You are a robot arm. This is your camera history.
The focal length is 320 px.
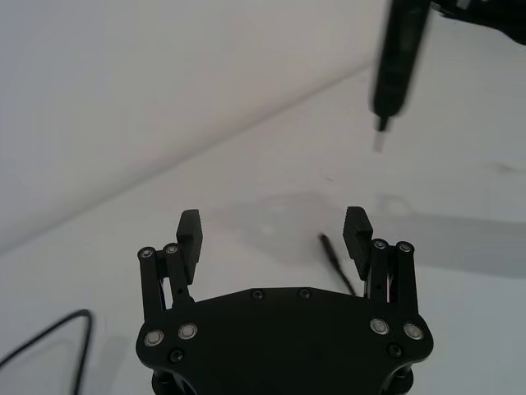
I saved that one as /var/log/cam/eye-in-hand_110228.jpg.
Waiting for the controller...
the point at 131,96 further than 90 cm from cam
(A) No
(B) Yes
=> A
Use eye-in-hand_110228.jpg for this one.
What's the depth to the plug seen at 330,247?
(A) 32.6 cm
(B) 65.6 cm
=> A
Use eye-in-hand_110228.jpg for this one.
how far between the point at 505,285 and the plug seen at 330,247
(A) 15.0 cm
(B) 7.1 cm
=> A
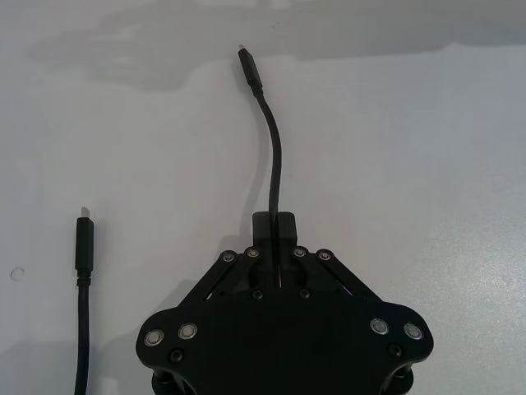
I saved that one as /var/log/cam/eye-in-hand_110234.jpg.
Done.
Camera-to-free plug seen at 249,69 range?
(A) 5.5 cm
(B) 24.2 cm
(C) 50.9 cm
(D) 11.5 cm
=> B
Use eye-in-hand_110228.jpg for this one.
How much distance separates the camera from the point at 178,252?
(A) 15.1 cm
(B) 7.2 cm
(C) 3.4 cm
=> A
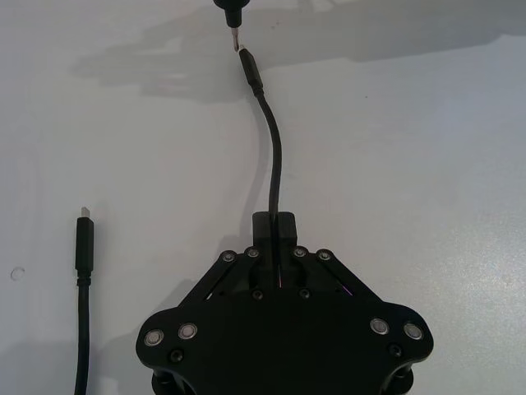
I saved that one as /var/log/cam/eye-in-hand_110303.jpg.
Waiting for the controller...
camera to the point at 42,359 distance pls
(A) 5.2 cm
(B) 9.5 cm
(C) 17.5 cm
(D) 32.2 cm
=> C
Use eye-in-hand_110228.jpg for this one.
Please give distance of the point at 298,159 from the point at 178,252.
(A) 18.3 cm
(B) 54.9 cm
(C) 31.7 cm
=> C
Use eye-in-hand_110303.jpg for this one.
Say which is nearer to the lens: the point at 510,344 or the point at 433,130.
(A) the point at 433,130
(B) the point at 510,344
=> B
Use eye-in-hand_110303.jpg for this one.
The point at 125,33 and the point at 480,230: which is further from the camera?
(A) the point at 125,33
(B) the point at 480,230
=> A
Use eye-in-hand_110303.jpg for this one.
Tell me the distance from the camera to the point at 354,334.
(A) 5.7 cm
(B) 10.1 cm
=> B
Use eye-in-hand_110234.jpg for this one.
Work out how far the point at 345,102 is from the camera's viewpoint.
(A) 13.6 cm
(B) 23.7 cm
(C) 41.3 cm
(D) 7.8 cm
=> B
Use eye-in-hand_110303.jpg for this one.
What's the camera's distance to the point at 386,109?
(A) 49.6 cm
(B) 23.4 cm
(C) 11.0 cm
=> B
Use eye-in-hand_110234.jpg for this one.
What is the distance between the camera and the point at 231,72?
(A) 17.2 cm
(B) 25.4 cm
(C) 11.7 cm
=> B
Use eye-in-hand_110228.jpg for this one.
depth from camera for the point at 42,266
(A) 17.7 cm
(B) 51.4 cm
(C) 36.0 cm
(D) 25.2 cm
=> C
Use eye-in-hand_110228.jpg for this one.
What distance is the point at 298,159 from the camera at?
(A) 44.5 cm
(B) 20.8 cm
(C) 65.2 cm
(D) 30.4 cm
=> A
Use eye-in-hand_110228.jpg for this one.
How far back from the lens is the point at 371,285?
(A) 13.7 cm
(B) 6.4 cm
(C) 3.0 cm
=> A
